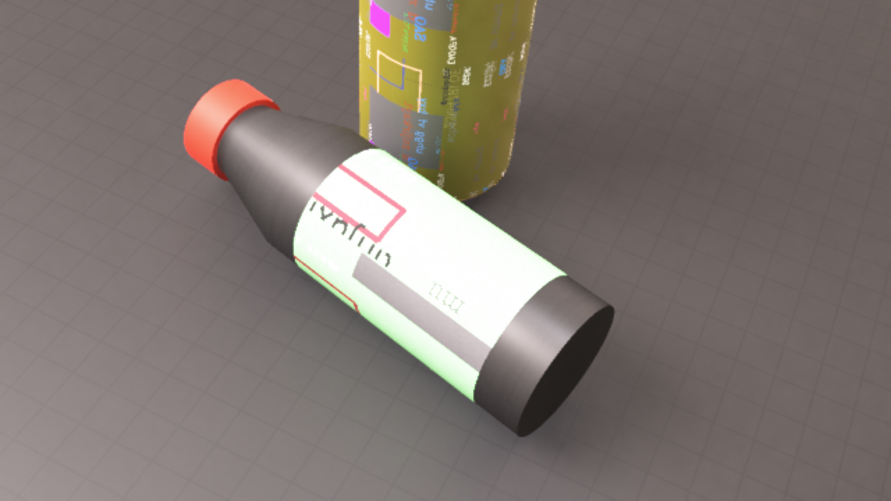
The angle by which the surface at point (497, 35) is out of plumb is 0°.
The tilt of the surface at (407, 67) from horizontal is 90°.
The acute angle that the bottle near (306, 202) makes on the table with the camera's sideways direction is 41°.
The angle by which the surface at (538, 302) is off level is 4°.
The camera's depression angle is 51°.
